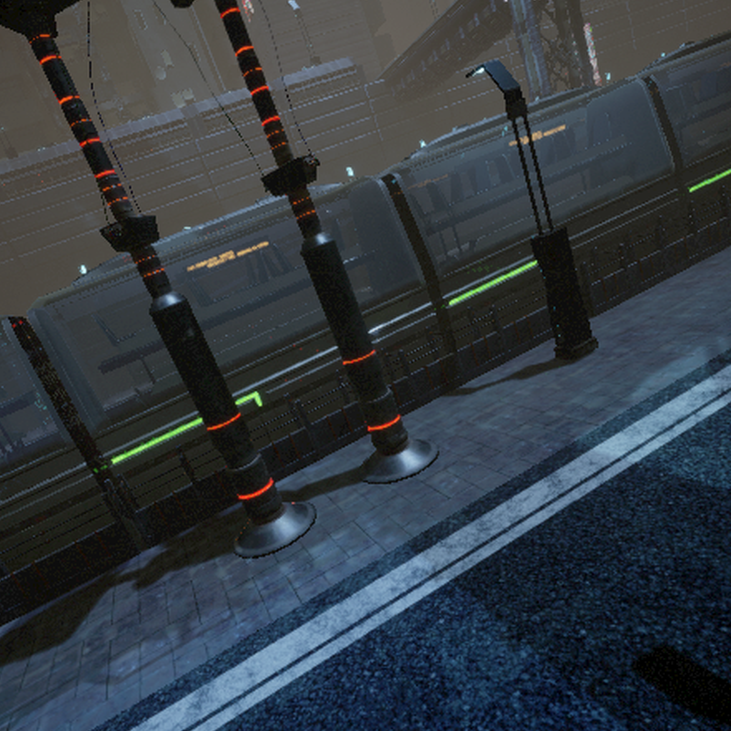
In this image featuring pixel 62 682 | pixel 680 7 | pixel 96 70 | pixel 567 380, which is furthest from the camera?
pixel 680 7

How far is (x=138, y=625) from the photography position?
7047 mm

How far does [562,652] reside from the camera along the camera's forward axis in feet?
14.7

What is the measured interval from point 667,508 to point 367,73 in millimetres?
50573

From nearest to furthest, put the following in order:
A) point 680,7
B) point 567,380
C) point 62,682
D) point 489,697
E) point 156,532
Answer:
point 489,697 → point 62,682 → point 156,532 → point 567,380 → point 680,7

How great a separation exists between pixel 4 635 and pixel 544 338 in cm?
1204

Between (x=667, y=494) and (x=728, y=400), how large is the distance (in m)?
2.34

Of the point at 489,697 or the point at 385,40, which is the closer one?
the point at 489,697

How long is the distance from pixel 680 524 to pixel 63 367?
407 inches

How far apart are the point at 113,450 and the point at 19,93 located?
38880mm

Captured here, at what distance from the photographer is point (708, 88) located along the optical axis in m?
16.8

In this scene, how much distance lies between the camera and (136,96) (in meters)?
42.8

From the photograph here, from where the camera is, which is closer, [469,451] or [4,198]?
[469,451]

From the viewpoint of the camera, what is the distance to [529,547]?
592 centimetres

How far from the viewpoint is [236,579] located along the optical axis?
289 inches

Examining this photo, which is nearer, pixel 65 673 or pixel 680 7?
pixel 65 673

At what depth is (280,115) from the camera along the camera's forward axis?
34930 mm

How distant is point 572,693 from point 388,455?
5.08 metres

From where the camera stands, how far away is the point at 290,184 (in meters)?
7.86

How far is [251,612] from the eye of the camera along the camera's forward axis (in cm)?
648

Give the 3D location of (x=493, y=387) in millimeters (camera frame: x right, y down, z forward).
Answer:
(2581, 497, 10970)

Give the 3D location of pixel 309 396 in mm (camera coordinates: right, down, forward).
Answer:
(-1292, 761, 11862)

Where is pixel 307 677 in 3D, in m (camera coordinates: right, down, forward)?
(-0.60, 3.20, 5.14)
